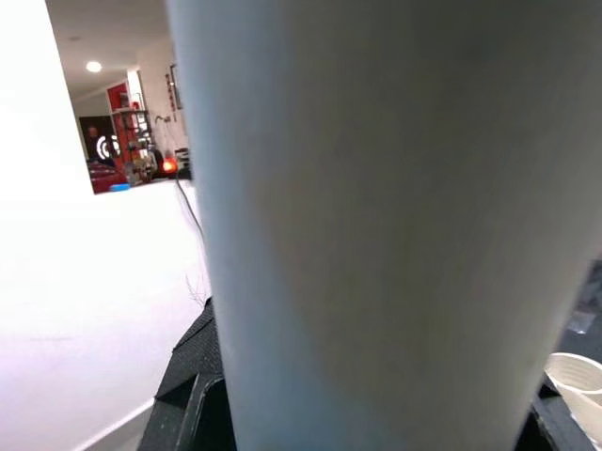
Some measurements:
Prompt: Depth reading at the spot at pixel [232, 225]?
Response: 5.2 centimetres

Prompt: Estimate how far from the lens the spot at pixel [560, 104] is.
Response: 4.4 centimetres

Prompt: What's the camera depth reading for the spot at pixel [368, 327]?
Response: 5.1 centimetres

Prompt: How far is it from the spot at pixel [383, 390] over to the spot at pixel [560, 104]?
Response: 4.3 centimetres

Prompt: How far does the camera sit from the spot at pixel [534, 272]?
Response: 4.9 centimetres

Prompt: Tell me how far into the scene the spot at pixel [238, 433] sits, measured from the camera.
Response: 6.6 centimetres

